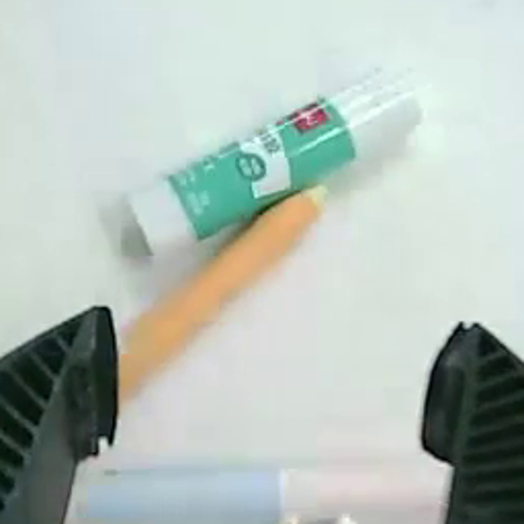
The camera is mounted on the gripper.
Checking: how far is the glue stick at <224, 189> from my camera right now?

approx. 10.2 in

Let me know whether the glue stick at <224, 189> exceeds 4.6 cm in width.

no

